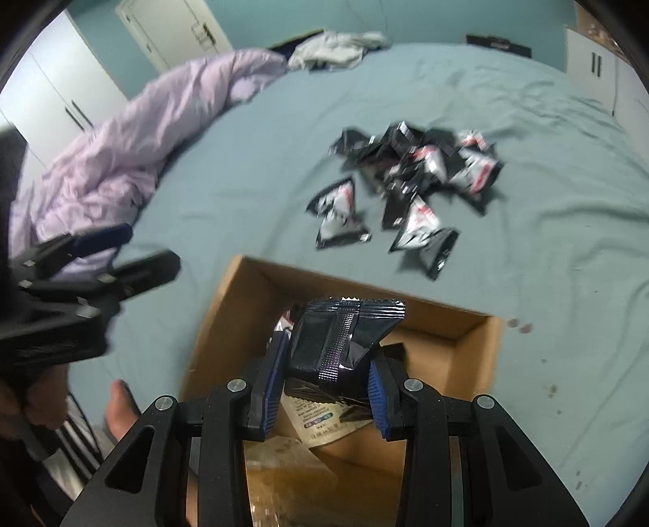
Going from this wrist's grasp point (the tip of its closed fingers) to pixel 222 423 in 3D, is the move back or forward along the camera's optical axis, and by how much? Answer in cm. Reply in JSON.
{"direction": "back", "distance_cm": 7.2}

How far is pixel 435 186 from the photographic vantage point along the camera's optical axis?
0.235 m

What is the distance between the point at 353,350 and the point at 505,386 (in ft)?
0.484

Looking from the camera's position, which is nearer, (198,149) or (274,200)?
(274,200)

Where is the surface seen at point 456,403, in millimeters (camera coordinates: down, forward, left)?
(44, 69, -45)

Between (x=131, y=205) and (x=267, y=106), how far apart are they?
15.55 inches

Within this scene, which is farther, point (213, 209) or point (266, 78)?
point (266, 78)

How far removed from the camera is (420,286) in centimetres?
20.1

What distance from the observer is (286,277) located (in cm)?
17.9

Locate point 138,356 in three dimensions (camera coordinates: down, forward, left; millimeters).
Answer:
(112, 263, 256)

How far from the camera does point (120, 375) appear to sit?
0.849 ft

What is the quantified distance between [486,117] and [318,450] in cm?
47.0

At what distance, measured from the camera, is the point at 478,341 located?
0.120 metres

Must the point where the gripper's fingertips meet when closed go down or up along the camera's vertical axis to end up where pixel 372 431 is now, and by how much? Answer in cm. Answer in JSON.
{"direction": "down", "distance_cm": 8.5}

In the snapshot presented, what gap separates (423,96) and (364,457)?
0.507 m

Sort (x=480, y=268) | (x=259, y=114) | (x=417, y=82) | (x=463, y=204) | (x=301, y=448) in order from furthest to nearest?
(x=259, y=114) → (x=417, y=82) → (x=463, y=204) → (x=480, y=268) → (x=301, y=448)

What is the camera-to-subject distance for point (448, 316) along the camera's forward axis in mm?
135

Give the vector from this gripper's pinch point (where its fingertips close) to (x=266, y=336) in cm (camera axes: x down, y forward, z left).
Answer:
(1.7, 8.4, 5.2)

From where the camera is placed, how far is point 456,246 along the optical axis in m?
0.205

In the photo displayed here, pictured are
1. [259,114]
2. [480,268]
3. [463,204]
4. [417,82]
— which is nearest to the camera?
[480,268]

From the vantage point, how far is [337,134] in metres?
0.331

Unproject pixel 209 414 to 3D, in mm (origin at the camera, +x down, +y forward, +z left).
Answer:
(41, 60, 34)

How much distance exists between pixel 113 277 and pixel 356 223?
0.197 meters

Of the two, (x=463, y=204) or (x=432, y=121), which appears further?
(x=432, y=121)

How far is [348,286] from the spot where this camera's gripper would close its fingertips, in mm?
40

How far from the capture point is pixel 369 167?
0.242 metres

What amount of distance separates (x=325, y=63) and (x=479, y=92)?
0.440 m
